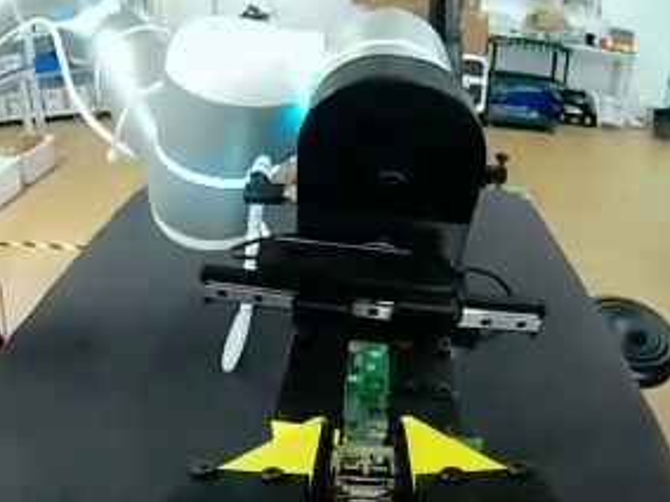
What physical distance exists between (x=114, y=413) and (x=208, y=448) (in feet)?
0.341

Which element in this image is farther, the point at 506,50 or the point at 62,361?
the point at 506,50

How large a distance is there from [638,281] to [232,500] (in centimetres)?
225.2

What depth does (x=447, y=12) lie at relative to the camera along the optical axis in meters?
2.321

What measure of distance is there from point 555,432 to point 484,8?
13.953 feet

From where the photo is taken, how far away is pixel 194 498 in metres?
0.077

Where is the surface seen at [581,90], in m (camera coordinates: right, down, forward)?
(2.238, -1.487, 4.021)

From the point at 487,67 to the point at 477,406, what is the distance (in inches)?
140.76

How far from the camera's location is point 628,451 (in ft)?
1.131

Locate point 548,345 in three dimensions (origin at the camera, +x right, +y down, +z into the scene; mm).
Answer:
(219, 99, 476)

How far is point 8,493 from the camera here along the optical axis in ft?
1.046

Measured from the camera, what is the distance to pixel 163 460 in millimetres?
368

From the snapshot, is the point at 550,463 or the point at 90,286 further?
the point at 90,286

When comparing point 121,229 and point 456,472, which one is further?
point 121,229

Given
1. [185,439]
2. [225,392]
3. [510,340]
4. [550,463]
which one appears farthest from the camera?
[510,340]

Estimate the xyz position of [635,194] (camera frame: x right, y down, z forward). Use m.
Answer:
(1.843, -0.351, 2.668)

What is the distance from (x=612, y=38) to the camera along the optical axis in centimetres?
378.9

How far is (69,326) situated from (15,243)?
2272 mm

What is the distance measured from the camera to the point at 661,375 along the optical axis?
963mm

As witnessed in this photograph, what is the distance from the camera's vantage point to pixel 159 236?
69.7 centimetres

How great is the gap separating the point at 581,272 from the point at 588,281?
6.7 centimetres

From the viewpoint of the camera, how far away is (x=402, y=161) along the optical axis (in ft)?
0.610

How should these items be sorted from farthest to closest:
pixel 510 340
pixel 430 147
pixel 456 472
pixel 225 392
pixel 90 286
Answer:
pixel 90 286 > pixel 510 340 > pixel 225 392 > pixel 430 147 > pixel 456 472
